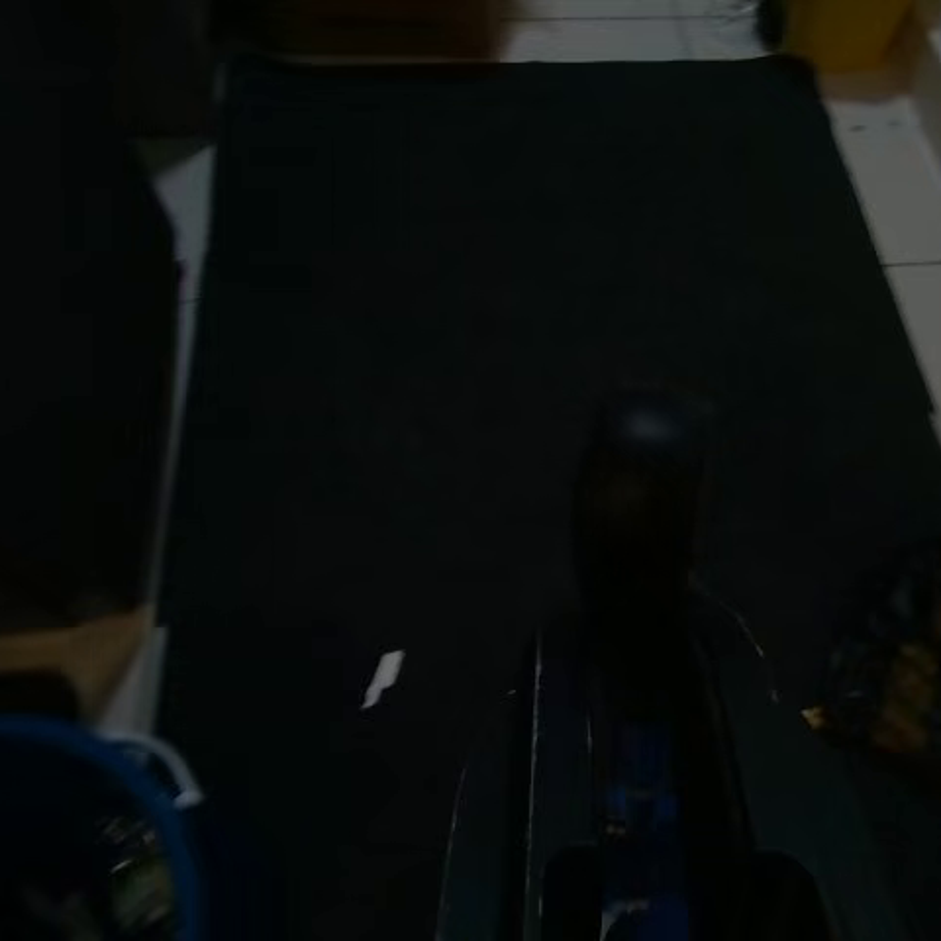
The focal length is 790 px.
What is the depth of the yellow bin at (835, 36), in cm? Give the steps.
Actual span ≈ 15.5 cm
Endpoints: (785, 36), (894, 36)
Apparent span = 894 - 785 = 109 px
Distance from the camera = focal length * actual span / apparent span = 790 * 15.5 / 109 = 112.3 cm
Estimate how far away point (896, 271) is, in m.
0.999
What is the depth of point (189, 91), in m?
0.949
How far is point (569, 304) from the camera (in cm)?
93.1
